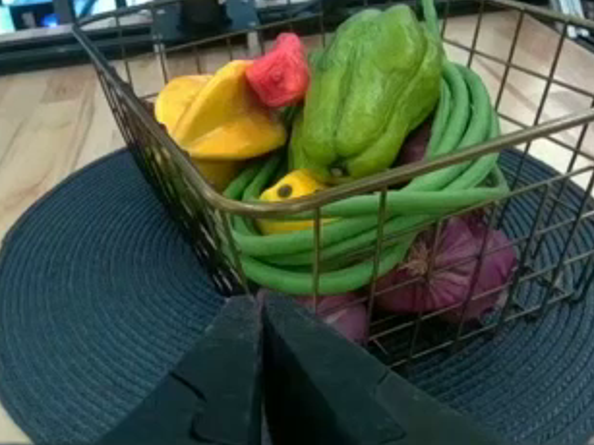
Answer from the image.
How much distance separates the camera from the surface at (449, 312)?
12.0in
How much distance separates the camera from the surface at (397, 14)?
12.2in
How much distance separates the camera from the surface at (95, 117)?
22.7in
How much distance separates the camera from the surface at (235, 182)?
12.7in
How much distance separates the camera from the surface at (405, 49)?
11.6in
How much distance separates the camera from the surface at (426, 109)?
11.9in
